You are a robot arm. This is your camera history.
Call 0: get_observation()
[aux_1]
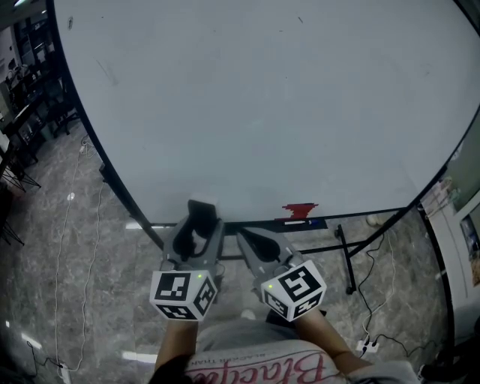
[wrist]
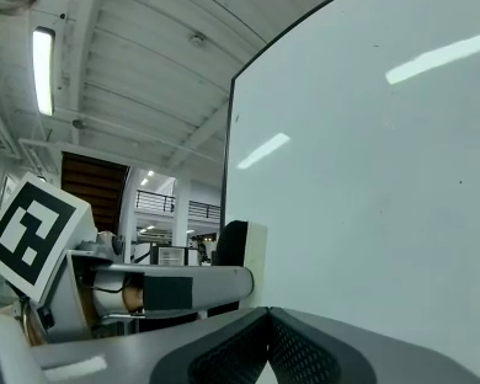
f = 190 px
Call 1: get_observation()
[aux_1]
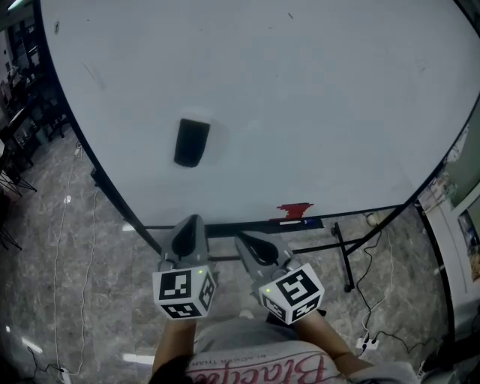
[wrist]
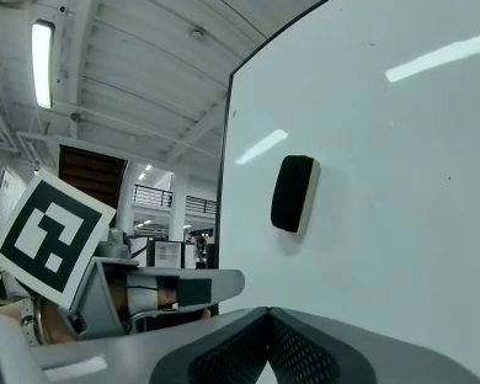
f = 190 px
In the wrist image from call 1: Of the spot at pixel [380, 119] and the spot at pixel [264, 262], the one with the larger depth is the spot at pixel [264, 262].
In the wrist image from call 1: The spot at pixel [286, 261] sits 24.3 cm from the camera.
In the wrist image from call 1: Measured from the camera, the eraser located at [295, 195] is 23.7 cm away.
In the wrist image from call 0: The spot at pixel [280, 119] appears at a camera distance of 31.4 cm.
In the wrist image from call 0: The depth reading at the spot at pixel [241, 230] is 16.1 cm.
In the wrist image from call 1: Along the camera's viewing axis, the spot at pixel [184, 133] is 234.7 cm out.
